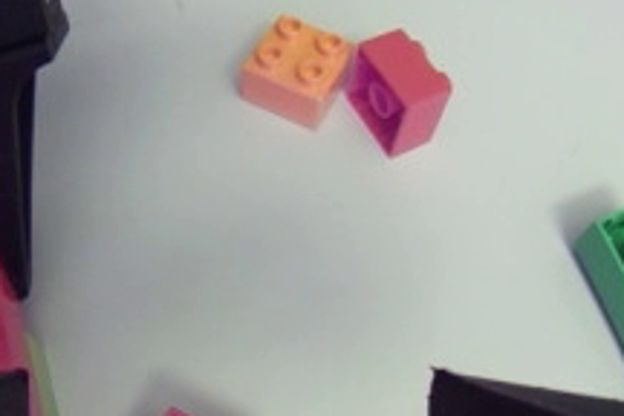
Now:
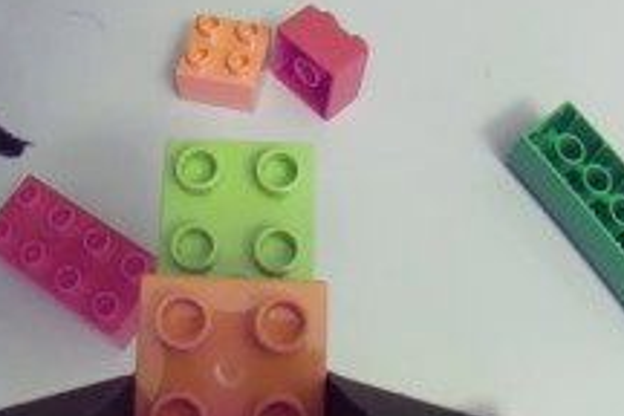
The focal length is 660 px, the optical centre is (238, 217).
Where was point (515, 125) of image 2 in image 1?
[590, 211]
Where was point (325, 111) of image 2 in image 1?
[391, 147]
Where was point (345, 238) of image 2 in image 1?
[376, 286]
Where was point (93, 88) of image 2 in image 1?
[154, 66]
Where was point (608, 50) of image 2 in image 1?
out of view
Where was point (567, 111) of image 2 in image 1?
out of view
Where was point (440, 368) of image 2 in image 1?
out of view
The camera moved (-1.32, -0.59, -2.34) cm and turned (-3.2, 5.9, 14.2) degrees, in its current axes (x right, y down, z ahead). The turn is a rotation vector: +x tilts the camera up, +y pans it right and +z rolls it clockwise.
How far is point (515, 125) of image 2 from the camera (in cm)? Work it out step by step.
Match in image 1: (590, 211)
Lens distortion: too large to triangulate
Estimated depth: about 25.8 cm
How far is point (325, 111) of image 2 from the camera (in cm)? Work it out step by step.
Match in image 1: (391, 147)
Lens distortion: small
Corrected for the turn = (391, 147) rotated by (3.2, -5.9, -14.2) degrees = (296, 84)
Disparity in x = 296 - 325 = -29 px
Pixels from centre = 296 - 238 = 58 px
Depth = (focal length * move right - pixels from centre * move ahead) / disparity = (660 * (-1.32) - 58 * (-2.34)) / (-29) = (-871.2 - (-135.72)) / (-29) = -735.48 / (-29) = 25.4 cm
